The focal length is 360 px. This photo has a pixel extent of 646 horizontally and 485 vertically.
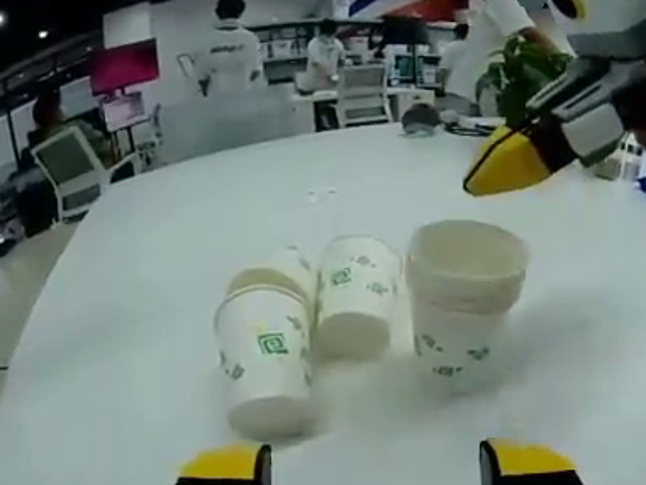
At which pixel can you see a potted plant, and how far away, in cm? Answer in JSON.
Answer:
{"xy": [516, 63], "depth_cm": 65.6}

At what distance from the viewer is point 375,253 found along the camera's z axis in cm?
29.0

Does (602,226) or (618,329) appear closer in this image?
(618,329)

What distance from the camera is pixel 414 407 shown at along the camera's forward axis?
221mm

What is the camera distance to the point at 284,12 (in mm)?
4331

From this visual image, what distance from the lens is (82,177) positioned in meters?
1.63

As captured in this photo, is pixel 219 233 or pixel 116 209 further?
pixel 116 209

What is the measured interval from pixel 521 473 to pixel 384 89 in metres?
3.30

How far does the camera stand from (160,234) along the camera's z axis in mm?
555

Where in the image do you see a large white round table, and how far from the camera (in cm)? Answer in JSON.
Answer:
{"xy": [331, 433], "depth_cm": 21.3}

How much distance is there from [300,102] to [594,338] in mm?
2861

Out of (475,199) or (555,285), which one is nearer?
(555,285)

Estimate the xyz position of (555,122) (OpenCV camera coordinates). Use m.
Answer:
(0.118, -0.067, 0.153)

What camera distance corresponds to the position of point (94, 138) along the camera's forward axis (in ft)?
5.21

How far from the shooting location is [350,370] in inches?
10.26

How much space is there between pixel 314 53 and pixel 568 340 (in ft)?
14.04

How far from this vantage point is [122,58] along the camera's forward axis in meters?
2.18

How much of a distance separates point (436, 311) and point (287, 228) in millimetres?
339

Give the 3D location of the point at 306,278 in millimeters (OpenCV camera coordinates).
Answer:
(-13, 28, 283)
